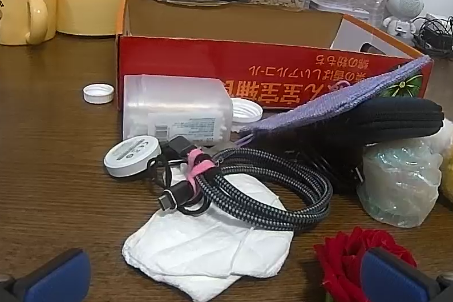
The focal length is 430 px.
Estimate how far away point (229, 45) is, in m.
0.36
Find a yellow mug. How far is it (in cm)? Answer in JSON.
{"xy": [24, 16], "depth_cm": 51.1}
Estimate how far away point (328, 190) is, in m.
0.27
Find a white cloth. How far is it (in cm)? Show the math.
Location: (202, 253)
Edge pixels: (136, 231), (271, 276)
Apparent span = √((271 - 136)² + (276 - 231)²) = 142 px
Real span ≈ 7.7 cm
Distance from the camera = focal length · real span / apparent span = 430 · 7.7 / 142 = 23.3 cm
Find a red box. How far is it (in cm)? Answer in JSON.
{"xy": [278, 57], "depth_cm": 38.1}
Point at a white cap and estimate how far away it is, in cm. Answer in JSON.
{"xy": [97, 93], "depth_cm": 39.1}
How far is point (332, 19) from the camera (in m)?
0.61
